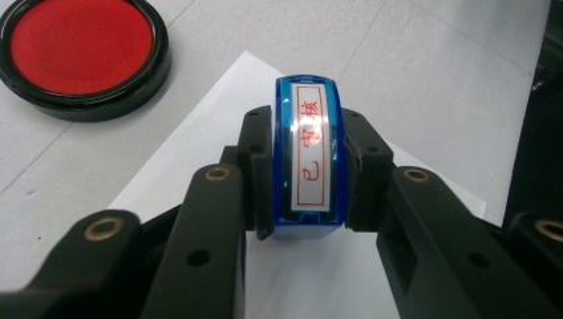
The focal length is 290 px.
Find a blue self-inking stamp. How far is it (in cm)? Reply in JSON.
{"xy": [310, 154], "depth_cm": 9.5}
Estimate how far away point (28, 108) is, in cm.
12.3
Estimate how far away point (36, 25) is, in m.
0.123
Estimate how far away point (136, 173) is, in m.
0.121
